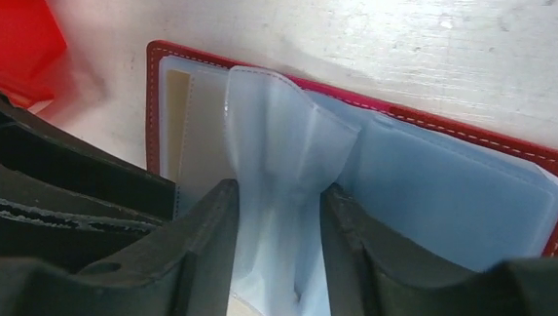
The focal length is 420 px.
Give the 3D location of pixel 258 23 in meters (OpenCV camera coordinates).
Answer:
(-0.007, -0.047, 0.147)

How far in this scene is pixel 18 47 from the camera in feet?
0.606

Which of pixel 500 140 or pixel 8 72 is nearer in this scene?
pixel 500 140

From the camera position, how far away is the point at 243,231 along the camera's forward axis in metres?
0.164

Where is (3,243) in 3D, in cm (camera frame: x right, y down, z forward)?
(-6.9, 2.1, 10.8)

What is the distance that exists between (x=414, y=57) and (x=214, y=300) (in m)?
0.087

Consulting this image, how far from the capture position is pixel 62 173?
5.49 inches

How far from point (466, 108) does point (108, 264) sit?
0.332 ft

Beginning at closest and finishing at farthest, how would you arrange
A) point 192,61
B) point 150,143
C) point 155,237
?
point 155,237
point 192,61
point 150,143

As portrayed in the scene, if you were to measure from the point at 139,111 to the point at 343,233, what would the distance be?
0.426ft

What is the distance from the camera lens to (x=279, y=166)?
0.482 feet

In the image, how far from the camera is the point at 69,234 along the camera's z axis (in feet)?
0.379

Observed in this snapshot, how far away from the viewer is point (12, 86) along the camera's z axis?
0.172 meters

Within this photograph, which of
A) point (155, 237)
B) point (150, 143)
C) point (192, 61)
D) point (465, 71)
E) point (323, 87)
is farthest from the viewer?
point (150, 143)

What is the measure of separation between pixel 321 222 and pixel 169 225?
6.1cm

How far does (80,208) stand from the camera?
115mm

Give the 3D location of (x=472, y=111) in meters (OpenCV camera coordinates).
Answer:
(0.056, -0.013, 0.120)

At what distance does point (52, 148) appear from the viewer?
0.443 feet

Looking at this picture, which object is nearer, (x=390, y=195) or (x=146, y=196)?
(x=390, y=195)

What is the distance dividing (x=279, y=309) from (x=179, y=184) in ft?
0.209

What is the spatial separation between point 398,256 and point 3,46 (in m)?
0.184

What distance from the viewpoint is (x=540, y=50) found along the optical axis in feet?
0.349

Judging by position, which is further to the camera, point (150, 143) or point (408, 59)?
point (150, 143)
